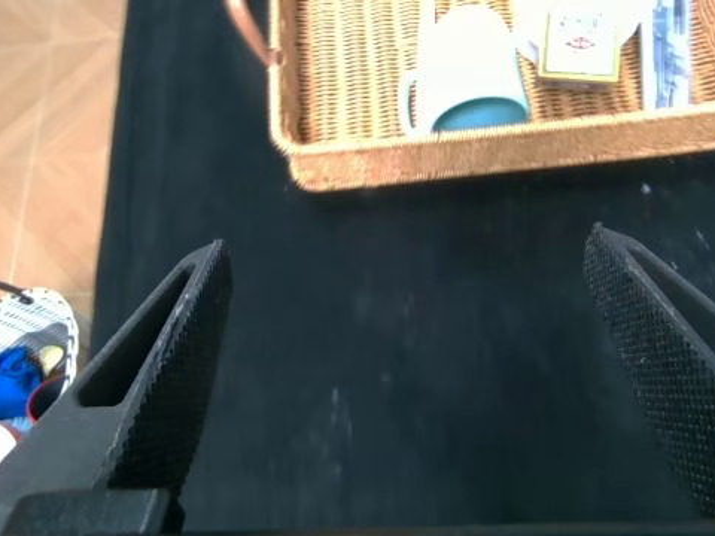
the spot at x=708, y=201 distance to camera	0.40 m
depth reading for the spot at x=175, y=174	0.46 m
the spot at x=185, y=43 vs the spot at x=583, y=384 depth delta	0.14 m
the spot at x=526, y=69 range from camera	0.44 m
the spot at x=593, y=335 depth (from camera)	0.38 m
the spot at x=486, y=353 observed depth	0.38 m
